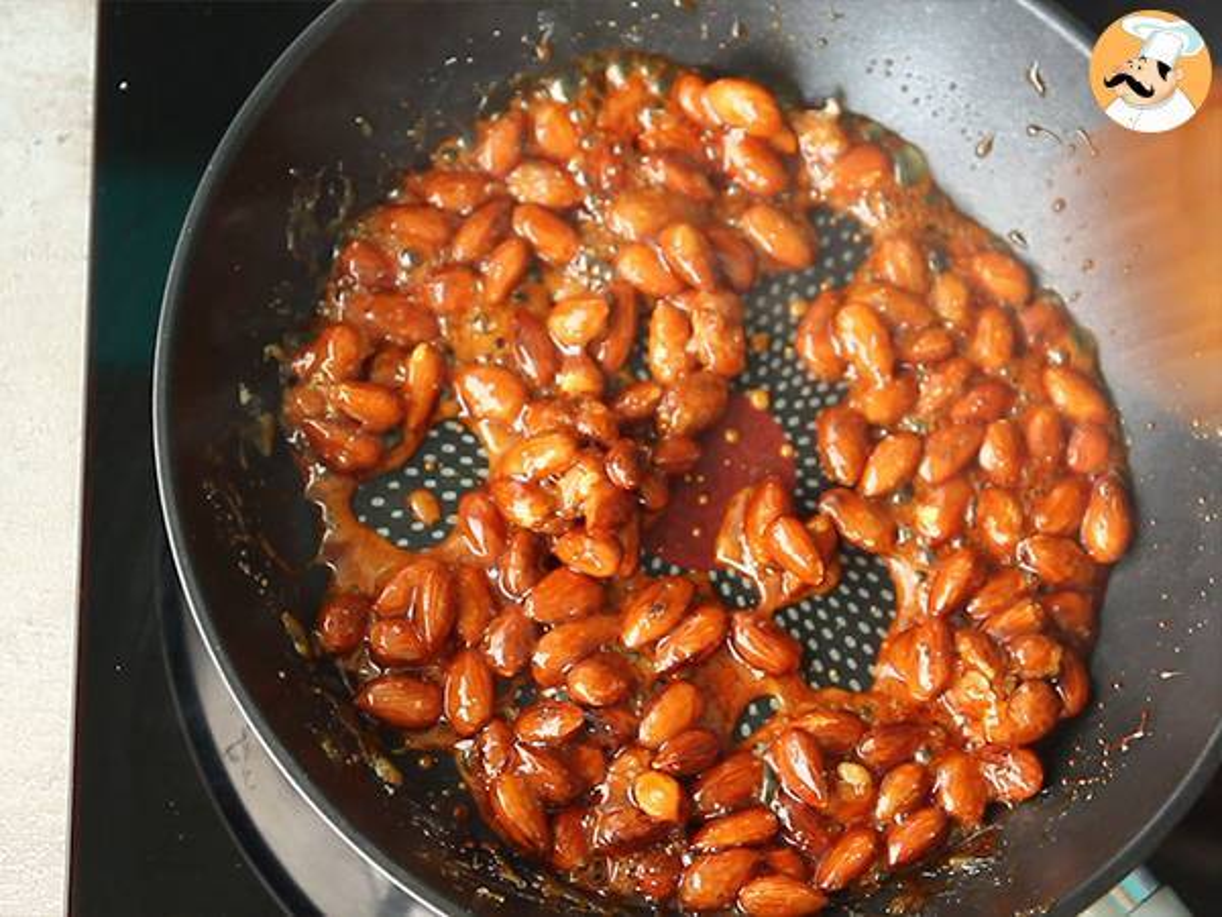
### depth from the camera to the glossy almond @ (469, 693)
60.1 cm

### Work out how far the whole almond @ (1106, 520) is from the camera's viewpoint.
62.9 cm

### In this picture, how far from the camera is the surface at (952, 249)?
66.2 cm

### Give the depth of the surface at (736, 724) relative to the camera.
61.8 cm

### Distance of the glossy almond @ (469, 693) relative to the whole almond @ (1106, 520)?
18.1 cm

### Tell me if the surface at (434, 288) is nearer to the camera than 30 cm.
nope

